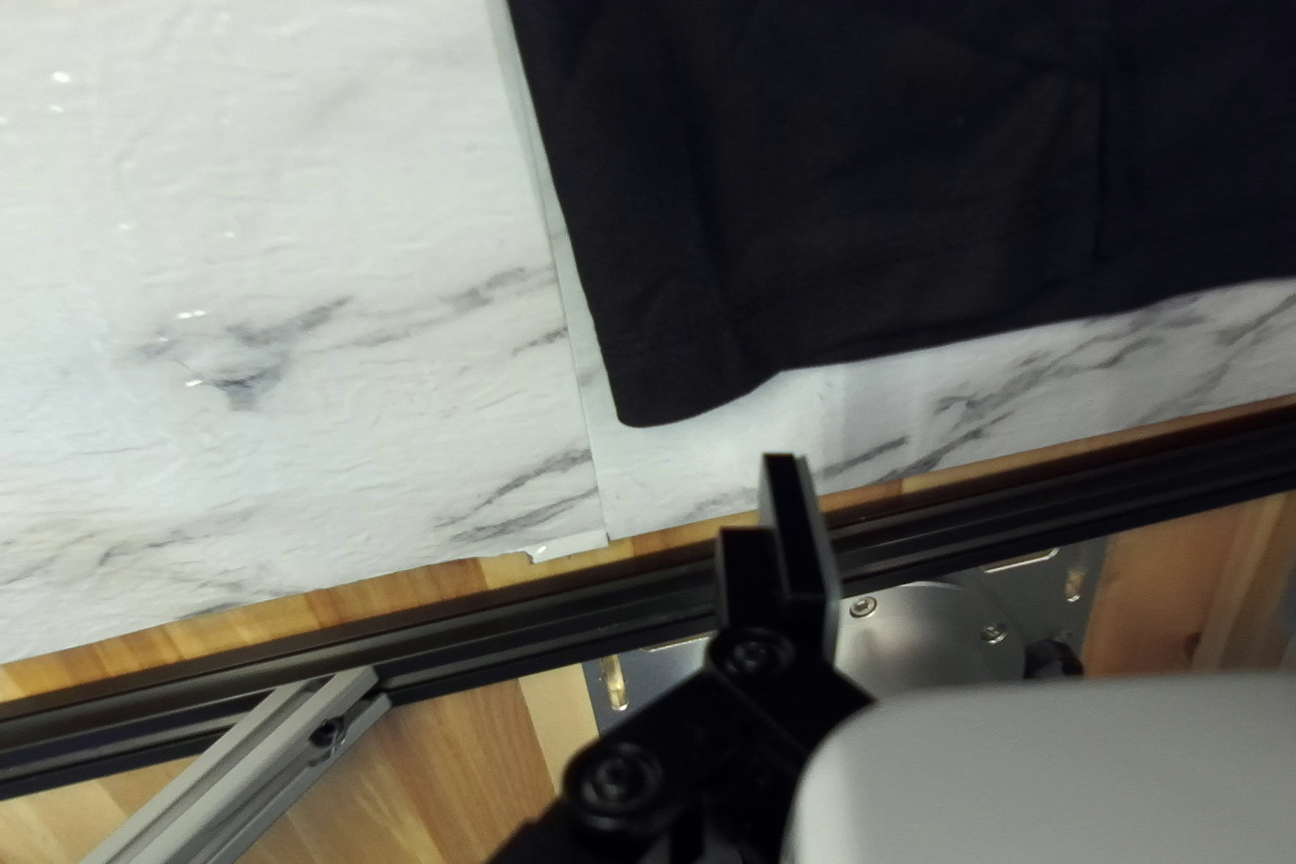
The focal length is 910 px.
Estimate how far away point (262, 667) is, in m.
0.268
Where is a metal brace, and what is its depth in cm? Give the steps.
Pixel: (200, 814)
Edges: (170, 782), (238, 859)
Apparent size = √((238 − 170)² + (859 − 782)²) = 103 px
Actual size ≈ 2.6 cm
Depth = focal length × actual size ÷ apparent size = 910 × 2.6 ÷ 103 = 23.0 cm
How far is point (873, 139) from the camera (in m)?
0.208
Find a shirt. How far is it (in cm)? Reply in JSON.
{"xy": [684, 356], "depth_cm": 21.9}
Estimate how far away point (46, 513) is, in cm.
22.5
